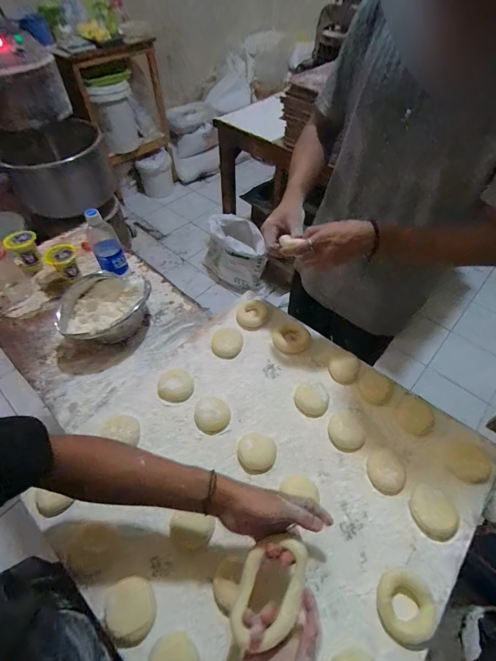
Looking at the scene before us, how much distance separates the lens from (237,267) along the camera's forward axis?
181.8 centimetres

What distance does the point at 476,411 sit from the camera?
147.0 cm

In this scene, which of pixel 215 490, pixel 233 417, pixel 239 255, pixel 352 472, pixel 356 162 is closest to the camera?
pixel 215 490

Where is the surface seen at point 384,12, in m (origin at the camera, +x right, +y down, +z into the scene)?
(0.226, -0.525, 0.528)

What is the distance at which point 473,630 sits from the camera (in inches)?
34.74

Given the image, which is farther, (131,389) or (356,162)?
(356,162)

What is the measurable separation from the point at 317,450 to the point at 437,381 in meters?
1.299

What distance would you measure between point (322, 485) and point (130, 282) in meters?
0.587

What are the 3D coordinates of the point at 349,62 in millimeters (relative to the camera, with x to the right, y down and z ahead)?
(197, -521, 621)

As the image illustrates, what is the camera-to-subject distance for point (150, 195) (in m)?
2.561

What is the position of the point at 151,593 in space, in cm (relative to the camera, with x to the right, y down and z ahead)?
(-12.7, 34.7, 42.1)

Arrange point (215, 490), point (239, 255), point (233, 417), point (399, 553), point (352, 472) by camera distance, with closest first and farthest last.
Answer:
point (215, 490) < point (399, 553) < point (352, 472) < point (233, 417) < point (239, 255)

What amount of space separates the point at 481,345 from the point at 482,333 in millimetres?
107

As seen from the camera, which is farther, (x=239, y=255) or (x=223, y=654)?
(x=239, y=255)

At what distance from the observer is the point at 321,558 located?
0.454 meters

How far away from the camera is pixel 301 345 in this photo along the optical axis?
67.5 centimetres

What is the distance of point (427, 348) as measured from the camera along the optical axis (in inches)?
64.44

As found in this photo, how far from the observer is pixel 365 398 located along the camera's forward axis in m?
0.596

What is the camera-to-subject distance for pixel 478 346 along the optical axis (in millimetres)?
1690

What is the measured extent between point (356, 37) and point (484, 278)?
6.041 ft

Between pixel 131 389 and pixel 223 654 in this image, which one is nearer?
pixel 223 654

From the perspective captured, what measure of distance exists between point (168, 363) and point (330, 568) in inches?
17.28

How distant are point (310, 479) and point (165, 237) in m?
1.986
